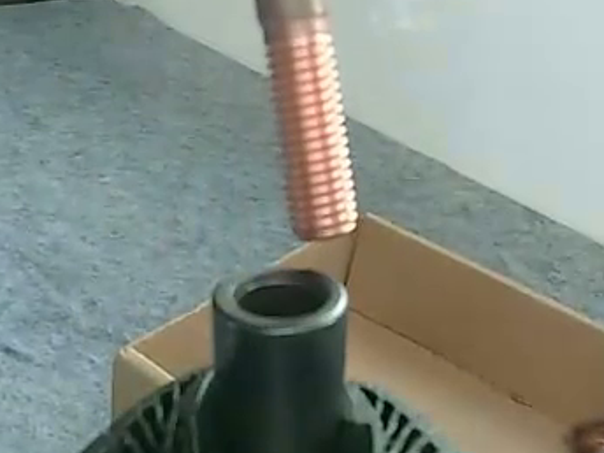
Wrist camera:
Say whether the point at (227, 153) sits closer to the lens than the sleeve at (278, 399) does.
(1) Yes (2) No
2
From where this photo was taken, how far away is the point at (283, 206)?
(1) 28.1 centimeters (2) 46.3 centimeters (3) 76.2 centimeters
2
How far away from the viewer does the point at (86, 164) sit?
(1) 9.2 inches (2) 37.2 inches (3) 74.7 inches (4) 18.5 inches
4
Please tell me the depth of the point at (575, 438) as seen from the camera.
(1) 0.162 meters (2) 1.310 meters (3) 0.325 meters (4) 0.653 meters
3
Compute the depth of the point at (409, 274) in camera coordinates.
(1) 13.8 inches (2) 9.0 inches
1
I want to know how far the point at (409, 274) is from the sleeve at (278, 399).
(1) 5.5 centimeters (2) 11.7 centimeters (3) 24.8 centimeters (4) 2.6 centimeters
3
